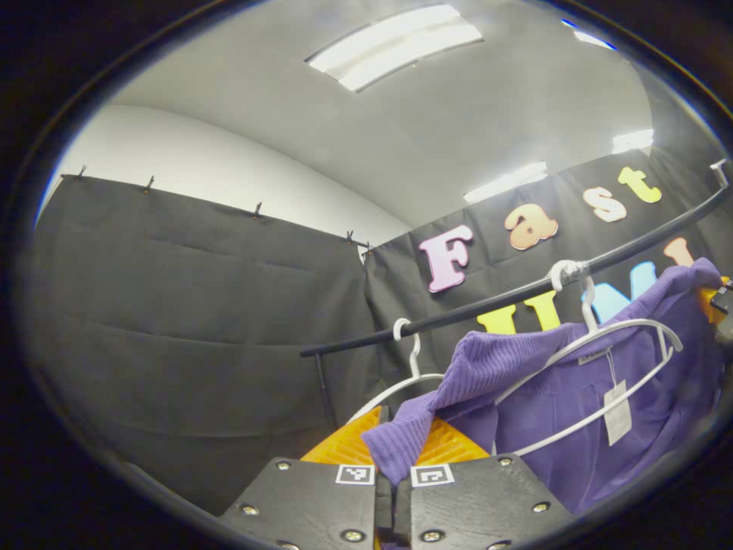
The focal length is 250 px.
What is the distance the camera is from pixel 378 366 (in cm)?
101.1

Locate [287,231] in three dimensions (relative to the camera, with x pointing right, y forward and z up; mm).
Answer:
(-413, 1205, 253)

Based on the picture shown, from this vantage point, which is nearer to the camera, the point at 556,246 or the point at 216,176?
the point at 556,246

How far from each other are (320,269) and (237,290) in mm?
451

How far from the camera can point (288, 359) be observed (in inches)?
33.53

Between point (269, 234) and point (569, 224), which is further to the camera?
point (269, 234)

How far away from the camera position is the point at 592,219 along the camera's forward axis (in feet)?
2.238

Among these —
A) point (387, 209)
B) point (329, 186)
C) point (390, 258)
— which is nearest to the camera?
point (390, 258)

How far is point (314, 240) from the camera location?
130.0cm

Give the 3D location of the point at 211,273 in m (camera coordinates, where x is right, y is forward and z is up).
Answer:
(-0.601, 0.812, 0.006)

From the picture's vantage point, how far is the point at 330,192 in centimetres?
207.3

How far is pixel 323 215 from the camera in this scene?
71.36 inches

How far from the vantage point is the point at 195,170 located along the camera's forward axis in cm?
106.5

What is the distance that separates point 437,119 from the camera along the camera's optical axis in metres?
1.632

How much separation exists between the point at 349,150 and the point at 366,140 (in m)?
0.184

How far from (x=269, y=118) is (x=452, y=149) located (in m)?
1.687

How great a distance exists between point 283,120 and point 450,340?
2.019 metres

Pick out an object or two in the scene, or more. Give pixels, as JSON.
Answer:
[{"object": "black rail", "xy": [510, 294]}, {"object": "purple sweater", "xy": [571, 397]}, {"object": "white hanger", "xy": [589, 335]}]
